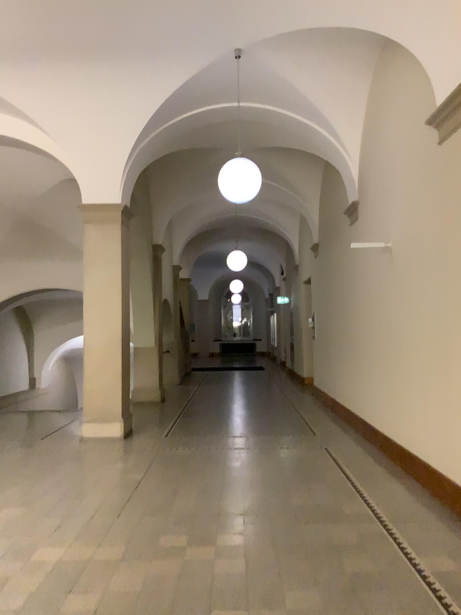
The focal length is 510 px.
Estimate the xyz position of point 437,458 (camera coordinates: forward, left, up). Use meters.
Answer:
(4.83, -1.97, -1.50)

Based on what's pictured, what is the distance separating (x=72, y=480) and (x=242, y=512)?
5.79 feet

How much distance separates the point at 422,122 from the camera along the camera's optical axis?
182 inches

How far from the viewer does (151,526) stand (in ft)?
12.4

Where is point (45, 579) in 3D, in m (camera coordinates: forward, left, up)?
(3.02, 1.09, -1.65)

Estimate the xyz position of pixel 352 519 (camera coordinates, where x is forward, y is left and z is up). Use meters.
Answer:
(3.91, -0.95, -1.67)

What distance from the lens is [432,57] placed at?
4113mm

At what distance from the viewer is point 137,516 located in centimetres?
398

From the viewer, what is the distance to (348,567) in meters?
3.15

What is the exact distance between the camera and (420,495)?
447 cm

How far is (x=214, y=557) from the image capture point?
330cm

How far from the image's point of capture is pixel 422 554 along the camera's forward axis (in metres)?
3.31

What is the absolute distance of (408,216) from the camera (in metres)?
4.98

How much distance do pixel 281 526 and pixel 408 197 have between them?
324 cm
